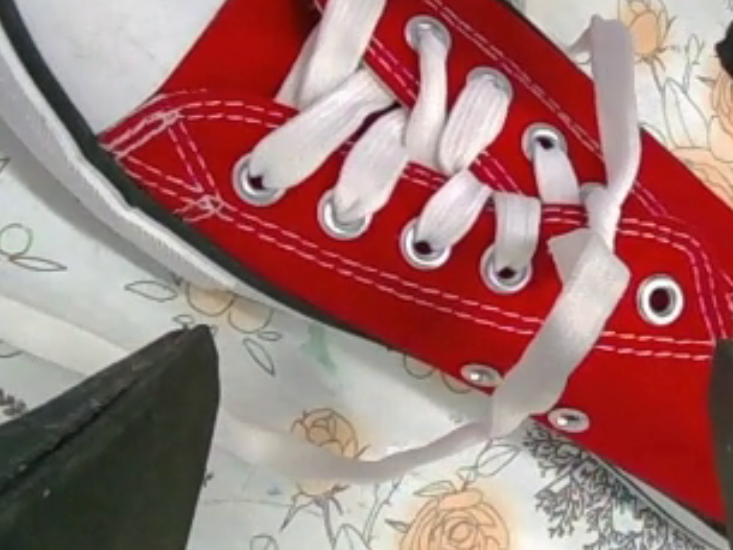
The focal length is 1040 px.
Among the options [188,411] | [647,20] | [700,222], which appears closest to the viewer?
[188,411]

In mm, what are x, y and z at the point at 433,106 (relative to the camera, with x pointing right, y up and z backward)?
(13, 32, -198)

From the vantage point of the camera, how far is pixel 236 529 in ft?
0.752

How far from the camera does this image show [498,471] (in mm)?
248

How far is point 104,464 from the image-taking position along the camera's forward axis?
0.112 m

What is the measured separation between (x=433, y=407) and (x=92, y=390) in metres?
0.133

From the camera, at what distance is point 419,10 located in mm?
206

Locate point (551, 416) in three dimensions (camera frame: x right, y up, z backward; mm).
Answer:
(38, -29, -208)

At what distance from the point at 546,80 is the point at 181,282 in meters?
0.090

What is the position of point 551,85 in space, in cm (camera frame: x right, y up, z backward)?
(3.9, 4.0, -21.3)

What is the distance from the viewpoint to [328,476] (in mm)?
236

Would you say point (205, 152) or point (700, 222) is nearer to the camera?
point (205, 152)

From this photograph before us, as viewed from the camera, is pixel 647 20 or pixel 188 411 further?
pixel 647 20

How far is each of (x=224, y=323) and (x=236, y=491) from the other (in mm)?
37

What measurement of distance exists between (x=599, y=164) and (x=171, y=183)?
3.28 inches

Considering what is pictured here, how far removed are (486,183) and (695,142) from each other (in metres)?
0.103

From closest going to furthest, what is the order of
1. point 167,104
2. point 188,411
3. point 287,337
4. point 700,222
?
1. point 188,411
2. point 167,104
3. point 700,222
4. point 287,337

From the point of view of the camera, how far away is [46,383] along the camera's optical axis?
0.220 metres

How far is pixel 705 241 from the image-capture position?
20.5 cm

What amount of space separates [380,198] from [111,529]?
0.296 ft

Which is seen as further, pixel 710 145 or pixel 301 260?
pixel 710 145

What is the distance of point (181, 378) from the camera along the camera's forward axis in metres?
0.139

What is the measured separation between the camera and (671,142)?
10.65 inches
